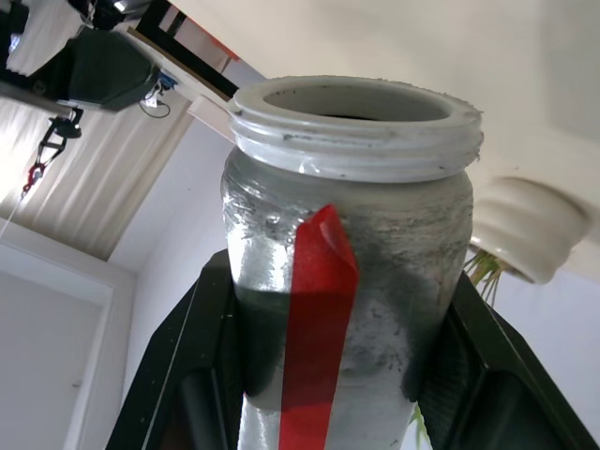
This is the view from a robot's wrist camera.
The spot at [439, 101] is at a depth of 7 cm.
The spot at [312, 298] is at a depth of 6 cm.
The spot at [253, 228] is at a depth of 6 cm.
